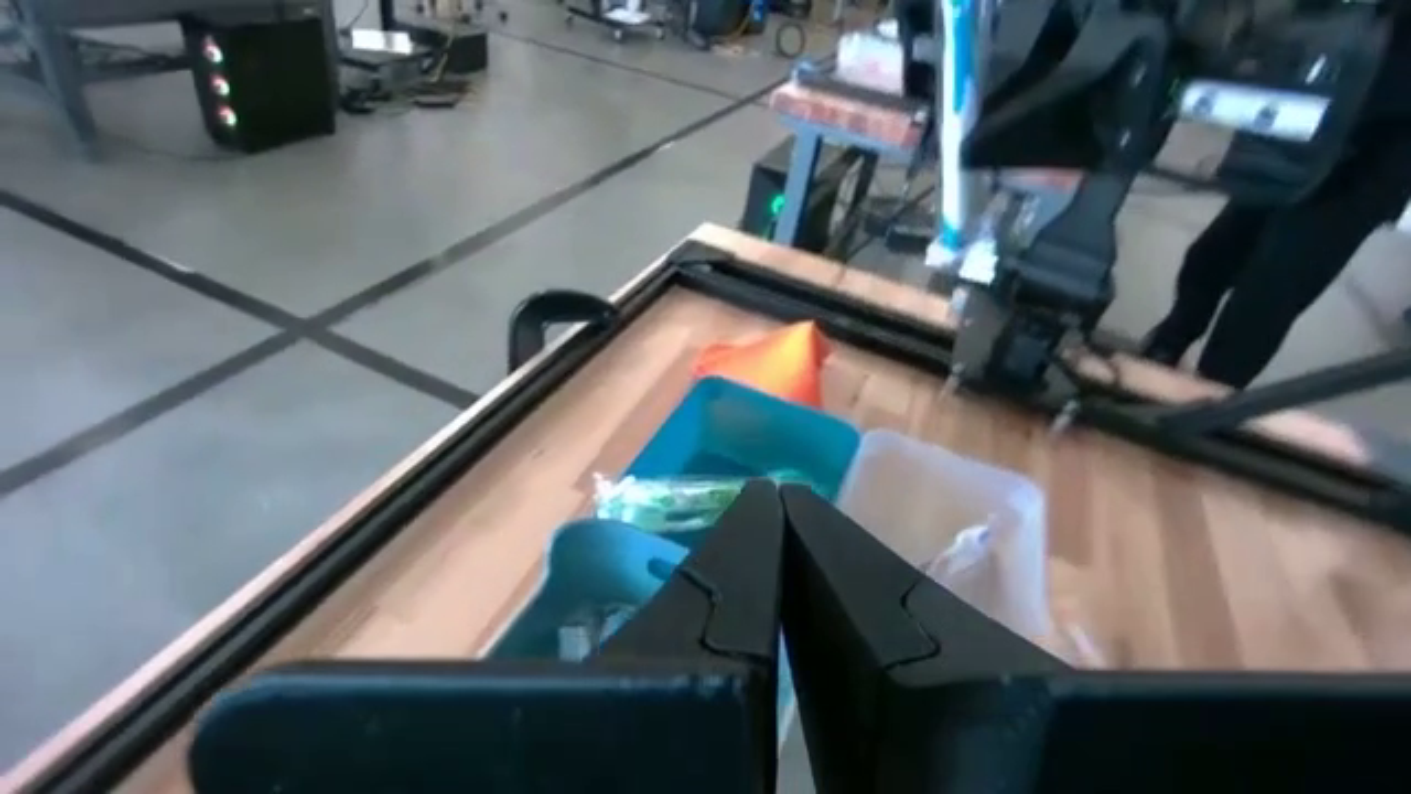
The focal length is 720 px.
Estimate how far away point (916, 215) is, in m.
2.847
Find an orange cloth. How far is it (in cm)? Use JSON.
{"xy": [777, 362], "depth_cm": 58.2}
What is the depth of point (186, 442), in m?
1.635
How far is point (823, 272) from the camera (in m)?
0.854
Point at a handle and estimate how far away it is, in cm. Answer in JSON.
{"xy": [556, 307], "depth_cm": 64.0}
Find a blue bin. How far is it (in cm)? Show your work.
Location: (737, 433)
Edge pixels: (663, 425), (856, 448)
Apparent size = sqrt((856 - 663)**2 + (448 - 425)**2) = 194 px
Actual size ~ 14.1 cm
Distance from the camera = focal length * actual size / apparent size = 720 * 14.1 / 194 = 52.3 cm
